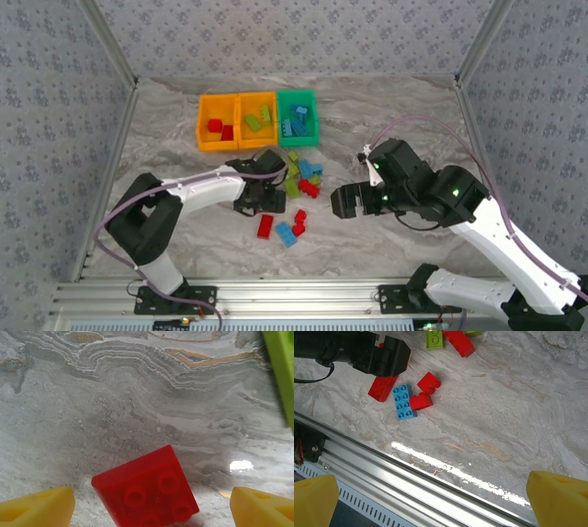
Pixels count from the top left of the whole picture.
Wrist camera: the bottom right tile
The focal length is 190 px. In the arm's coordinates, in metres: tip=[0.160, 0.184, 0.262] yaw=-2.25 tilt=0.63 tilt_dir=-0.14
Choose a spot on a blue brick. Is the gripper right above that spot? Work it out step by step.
Blue brick: pixel (402, 401)
Going straight down, the gripper lands at: (484, 441)
Error right in the picture ≈ -0.142 m
Error up in the picture ≈ 0.076 m
Picture right, in the arm's axes = (cos(yaw), sin(yaw)) = (cos(-2.25), sin(-2.25)) = (-0.628, -0.778)
Picture up, in the arm's axes = (-sin(yaw), cos(yaw)) = (0.778, -0.628)
Move = error right × picture right + error up × picture up = -0.142 × (-0.628, -0.778) + 0.076 × (0.778, -0.628) = (0.148, 0.063) m
New position = tip + move = (0.160, 0.184) + (0.148, 0.063) = (0.308, 0.247) m
Length of the move = √(0.148² + 0.063²) = 0.161 m
Lined up (within 0.02 m)? 0.161 ≥ 0.02, so no
